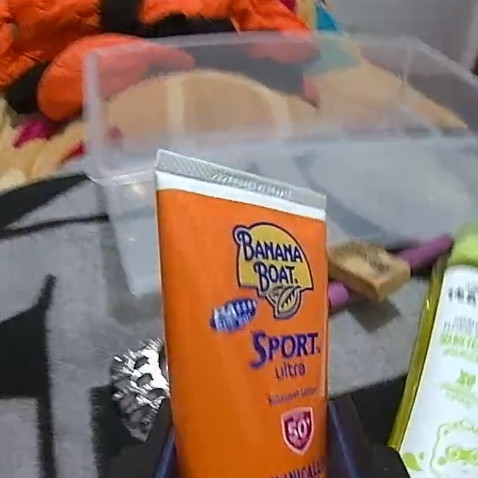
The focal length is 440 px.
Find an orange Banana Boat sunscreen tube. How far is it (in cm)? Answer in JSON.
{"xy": [240, 238], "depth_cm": 9.0}
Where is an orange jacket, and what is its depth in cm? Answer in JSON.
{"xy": [28, 26], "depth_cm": 53.8}
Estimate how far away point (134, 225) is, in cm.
17.3
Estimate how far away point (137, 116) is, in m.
0.276
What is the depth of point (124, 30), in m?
0.583
